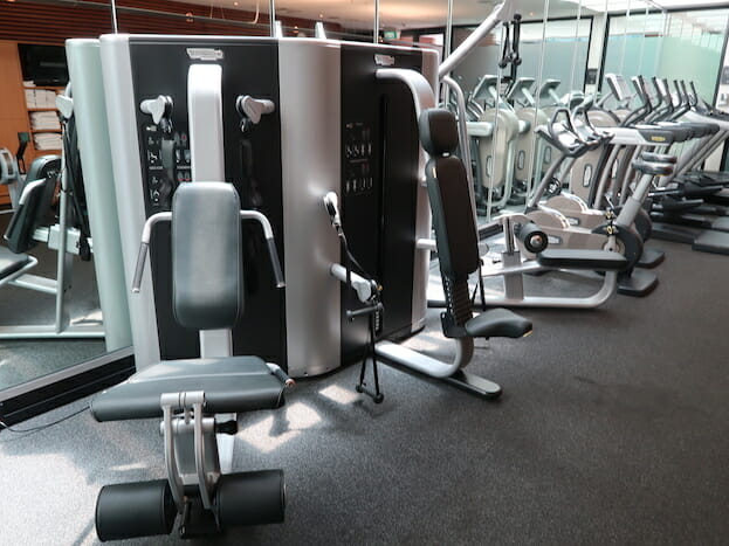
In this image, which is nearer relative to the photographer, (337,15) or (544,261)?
(544,261)

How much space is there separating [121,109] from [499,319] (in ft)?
6.04

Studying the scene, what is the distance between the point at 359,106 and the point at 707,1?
7992mm

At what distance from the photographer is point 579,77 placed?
8599 millimetres

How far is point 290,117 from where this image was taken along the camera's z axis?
247 centimetres

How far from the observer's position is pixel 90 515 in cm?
190

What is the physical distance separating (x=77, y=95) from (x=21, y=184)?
1.31m

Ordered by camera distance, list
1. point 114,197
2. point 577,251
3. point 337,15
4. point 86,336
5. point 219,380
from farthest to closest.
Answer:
point 337,15 → point 577,251 → point 86,336 → point 114,197 → point 219,380

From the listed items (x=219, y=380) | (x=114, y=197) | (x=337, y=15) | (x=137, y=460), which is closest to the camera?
(x=219, y=380)

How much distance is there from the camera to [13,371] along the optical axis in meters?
2.83

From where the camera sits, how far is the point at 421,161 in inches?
122

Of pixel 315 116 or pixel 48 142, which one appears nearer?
pixel 315 116

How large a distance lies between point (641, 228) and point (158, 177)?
3985 millimetres

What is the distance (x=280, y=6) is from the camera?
548 cm

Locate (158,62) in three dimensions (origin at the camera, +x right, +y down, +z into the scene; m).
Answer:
(-0.85, -0.87, 2.29)

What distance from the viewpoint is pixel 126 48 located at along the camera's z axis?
2256 mm

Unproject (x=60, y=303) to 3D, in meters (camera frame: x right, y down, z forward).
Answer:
(-1.69, 0.17, 3.07)

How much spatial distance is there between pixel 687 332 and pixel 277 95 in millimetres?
2875

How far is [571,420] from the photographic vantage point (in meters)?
2.54

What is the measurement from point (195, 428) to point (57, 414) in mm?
1333

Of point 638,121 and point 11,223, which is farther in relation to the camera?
point 638,121

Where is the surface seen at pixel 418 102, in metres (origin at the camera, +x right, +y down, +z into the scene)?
(0.25, -0.79, 2.58)

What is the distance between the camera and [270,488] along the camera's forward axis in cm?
173
